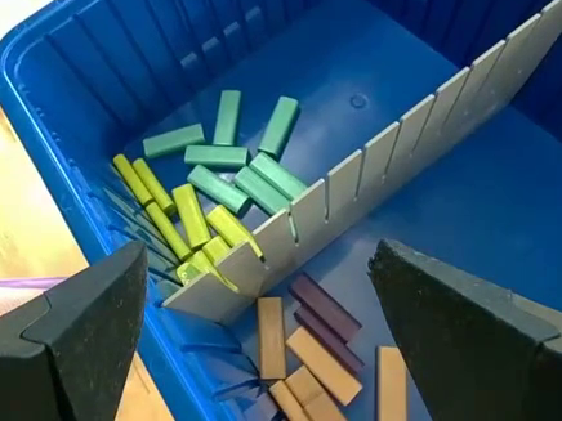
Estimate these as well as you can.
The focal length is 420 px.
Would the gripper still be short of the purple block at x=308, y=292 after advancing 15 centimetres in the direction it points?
Yes.
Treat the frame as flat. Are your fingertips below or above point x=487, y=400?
Above.
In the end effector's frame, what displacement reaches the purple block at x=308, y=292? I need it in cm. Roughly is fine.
7 right, 19 down, 26 forward
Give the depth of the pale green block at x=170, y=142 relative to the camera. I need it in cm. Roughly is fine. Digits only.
51
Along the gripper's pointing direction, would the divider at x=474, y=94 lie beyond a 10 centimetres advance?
Yes.
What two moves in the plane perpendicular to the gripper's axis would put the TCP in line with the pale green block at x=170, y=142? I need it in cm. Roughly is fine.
8 left, 7 down
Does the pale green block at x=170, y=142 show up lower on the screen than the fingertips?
No.
